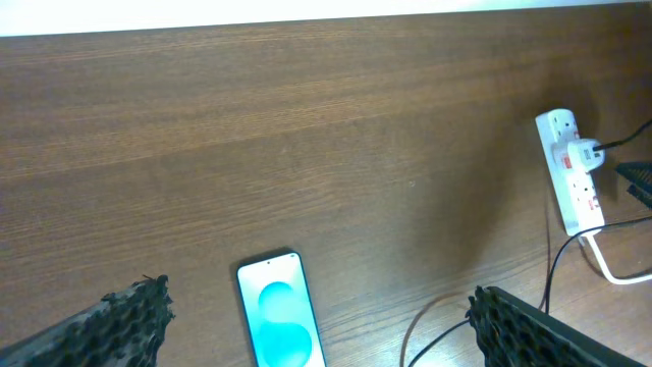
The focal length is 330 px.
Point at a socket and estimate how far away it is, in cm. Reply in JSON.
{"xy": [581, 209], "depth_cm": 52.4}
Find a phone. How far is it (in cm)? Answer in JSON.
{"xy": [283, 332], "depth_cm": 37.1}
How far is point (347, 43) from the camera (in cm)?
46.1
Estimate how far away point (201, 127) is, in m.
0.39
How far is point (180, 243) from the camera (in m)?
0.36
